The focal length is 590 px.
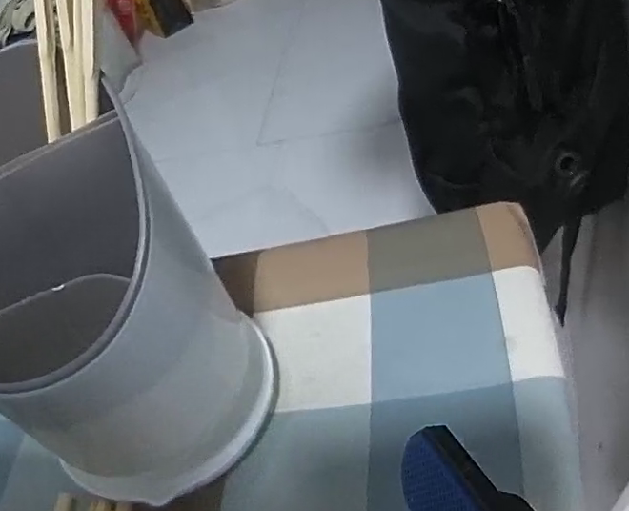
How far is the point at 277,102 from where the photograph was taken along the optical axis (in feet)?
4.296

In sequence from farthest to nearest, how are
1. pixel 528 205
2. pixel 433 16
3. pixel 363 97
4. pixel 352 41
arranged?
pixel 352 41
pixel 363 97
pixel 528 205
pixel 433 16

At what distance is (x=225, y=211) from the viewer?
1.082 metres

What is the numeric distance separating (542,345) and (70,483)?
0.236 m

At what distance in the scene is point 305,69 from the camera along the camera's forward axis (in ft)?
4.530

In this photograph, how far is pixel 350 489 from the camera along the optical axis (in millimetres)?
229

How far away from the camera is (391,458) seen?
234 millimetres

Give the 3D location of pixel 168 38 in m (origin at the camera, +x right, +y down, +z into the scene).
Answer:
(-0.451, -0.712, 1.785)

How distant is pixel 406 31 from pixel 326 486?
26.2 centimetres

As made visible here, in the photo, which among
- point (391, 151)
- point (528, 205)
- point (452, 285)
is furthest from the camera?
point (391, 151)

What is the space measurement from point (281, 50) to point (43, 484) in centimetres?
139.5

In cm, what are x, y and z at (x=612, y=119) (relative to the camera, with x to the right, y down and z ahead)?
(19.6, -8.3, 33.6)

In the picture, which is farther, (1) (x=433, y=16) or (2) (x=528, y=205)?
(2) (x=528, y=205)

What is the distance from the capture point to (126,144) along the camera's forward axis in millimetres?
197

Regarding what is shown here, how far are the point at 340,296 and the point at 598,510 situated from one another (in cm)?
39.0

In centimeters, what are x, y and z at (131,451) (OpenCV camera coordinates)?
(-6.9, 7.7, 21.2)

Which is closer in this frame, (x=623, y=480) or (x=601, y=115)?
(x=601, y=115)

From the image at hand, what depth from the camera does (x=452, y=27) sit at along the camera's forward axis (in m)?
0.319

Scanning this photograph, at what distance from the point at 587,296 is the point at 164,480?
49.9cm

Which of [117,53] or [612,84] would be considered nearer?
[612,84]

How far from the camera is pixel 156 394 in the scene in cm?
20.0

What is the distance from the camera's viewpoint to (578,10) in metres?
0.292

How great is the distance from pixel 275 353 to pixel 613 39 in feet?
0.903
